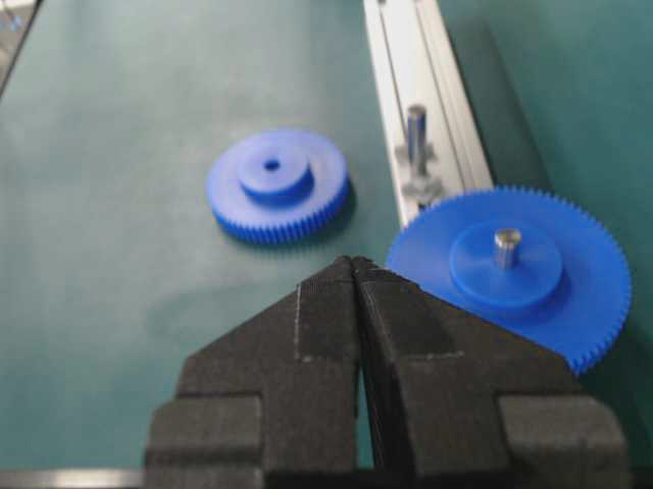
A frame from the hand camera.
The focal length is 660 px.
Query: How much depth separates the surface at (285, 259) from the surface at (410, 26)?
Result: 13.7 cm
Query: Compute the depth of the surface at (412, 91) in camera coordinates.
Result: 54.5 cm
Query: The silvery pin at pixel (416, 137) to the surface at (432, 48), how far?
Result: 17.6 cm
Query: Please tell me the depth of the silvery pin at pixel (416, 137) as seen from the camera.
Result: 44.1 cm
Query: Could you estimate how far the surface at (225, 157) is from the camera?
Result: 52.0 cm
